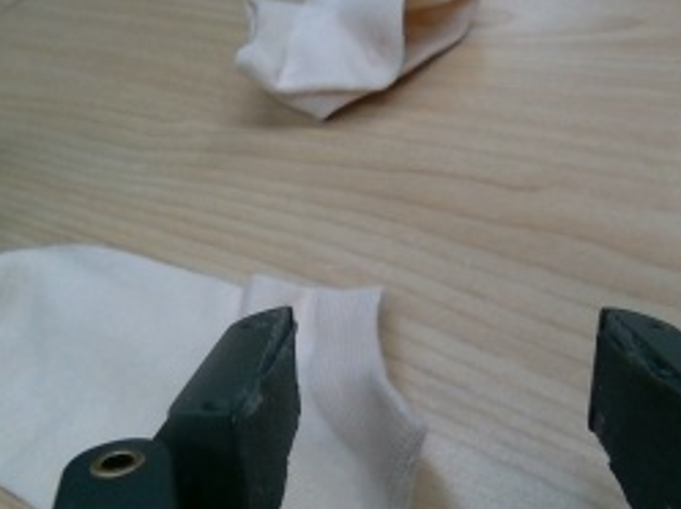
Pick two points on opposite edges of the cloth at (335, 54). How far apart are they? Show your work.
Real span ~ 7.5 cm
Edge pixels: (239, 54), (436, 54)
Apparent span = 436 - 239 = 197 px
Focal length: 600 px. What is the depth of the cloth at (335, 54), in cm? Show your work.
Depth = focal length * real span / apparent span = 600 * 7.5 / 197 = 22.8 cm
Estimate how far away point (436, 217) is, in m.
0.180
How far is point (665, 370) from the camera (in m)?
0.078
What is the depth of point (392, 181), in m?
0.195
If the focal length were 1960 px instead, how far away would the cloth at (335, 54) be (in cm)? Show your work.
Depth = focal length * real span / apparent span = 1960 * 7.5 / 197 = 74.6 cm
